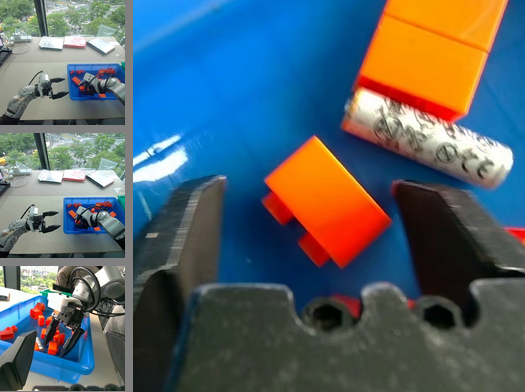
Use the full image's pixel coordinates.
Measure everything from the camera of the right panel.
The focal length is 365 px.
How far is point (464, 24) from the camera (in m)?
0.100
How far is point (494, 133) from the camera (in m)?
0.114
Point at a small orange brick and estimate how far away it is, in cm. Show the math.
Position in the image: (325, 201)
Edge pixels: (283, 163), (361, 250)
Size in pixels = sqrt((361 - 283)**2 + (250 - 163)**2) = 117 px
Physical size ~ 3.1 cm
Depth = focal length * physical size / size in pixels = 365 * 3.1 / 117 = 9.7 cm
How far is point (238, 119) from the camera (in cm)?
11.9
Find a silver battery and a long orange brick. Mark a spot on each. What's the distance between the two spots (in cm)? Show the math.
Silver battery: at (432, 142), depth ~ 10.0 cm
Long orange brick: at (436, 41), depth ~ 10.0 cm
Gap across the image ~ 2.8 cm
Depth gap = 10.0 - 10.0 = 0.0 cm
Distance = sqrt(gap across the image**2 + depth gap**2) = sqrt(2.8**2 + 0.0**2) = 2.8 cm
